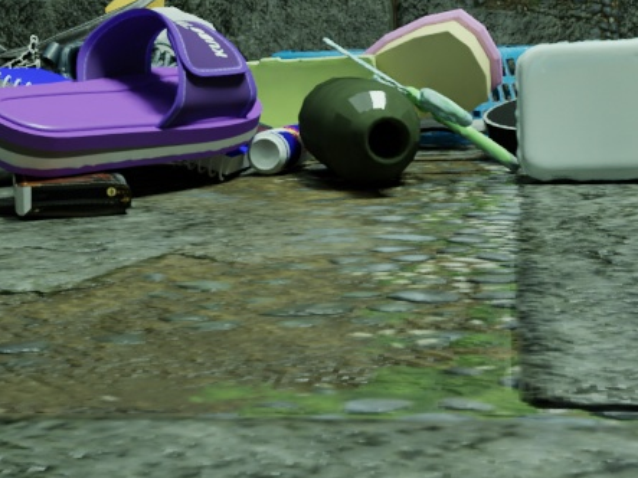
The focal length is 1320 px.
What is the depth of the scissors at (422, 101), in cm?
94.6
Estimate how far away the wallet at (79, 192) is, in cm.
84.1
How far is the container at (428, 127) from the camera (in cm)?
138.7
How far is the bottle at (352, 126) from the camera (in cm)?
92.1
